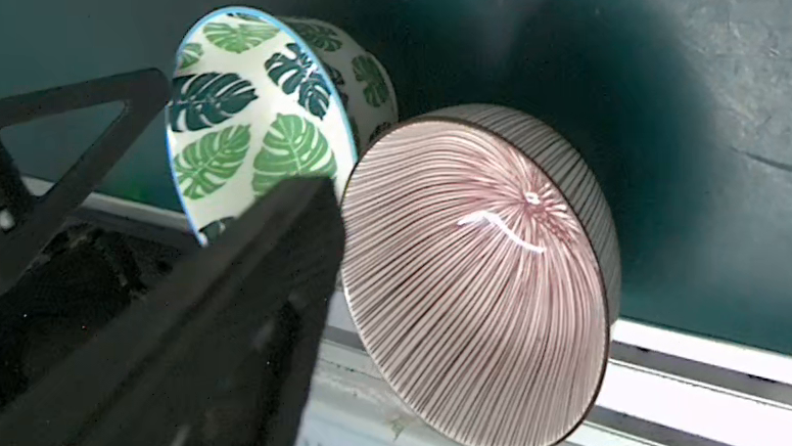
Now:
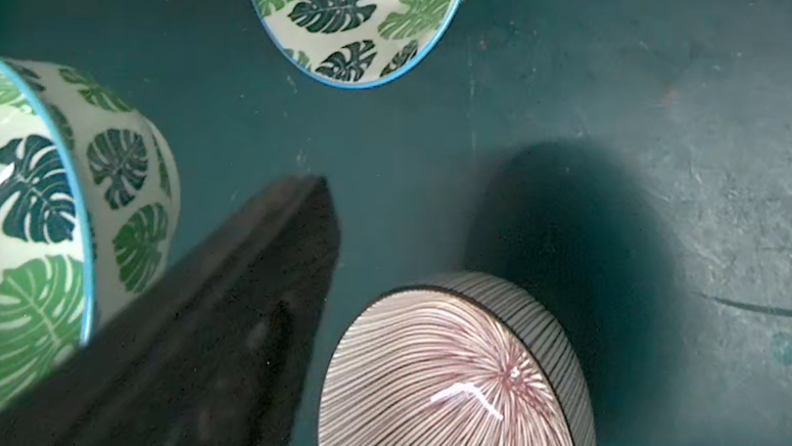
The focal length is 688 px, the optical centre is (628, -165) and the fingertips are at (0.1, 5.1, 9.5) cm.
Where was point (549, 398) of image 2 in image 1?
[573, 229]
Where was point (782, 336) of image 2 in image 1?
out of view
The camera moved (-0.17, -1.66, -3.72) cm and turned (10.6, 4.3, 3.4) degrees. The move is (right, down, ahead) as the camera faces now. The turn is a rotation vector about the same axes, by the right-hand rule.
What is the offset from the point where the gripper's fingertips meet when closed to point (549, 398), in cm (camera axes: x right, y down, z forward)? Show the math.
In image 1: (573, 229)
Lens distortion: small, but non-square pixels can throw off triangulation
Depth by eye ≈ 23.9 cm
Right of the camera ≈ -2.8 cm
Down from the camera ≈ 18.3 cm
From the fingertips = (right, down, depth) − fingertips = (-2.8, 18.3, 23.9) − (0.1, 5.1, 9.5) = (-2.9, 13.2, 14.4) cm
If I closed now, would that point be between the fingertips? no
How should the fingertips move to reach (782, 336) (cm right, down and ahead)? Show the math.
In image 1: out of view, so can't triangulate
Depth by eye ≈ 26.4 cm
Right of the camera ≈ 5.9 cm
Down from the camera ≈ 17.9 cm
From the fingertips = (right, down, depth) − fingertips = (5.9, 17.9, 26.4) − (0.1, 5.1, 9.5) = (5.8, 12.8, 16.9) cm
If I closed now, would that point be between the fingertips? no
